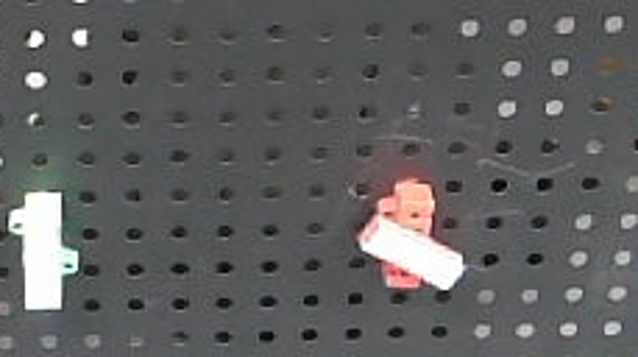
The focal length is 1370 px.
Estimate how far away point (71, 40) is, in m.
0.445
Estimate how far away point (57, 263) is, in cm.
46.3
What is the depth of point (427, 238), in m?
0.468
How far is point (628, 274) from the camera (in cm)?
49.7
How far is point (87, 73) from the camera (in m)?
0.450
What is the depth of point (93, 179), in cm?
46.9
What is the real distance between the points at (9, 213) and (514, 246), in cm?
17.8
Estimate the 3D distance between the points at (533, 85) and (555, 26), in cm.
2.3
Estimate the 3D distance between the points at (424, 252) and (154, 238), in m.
0.093
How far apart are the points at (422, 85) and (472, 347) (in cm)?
11.7
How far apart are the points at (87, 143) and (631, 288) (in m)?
0.206
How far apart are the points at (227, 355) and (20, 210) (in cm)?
9.9
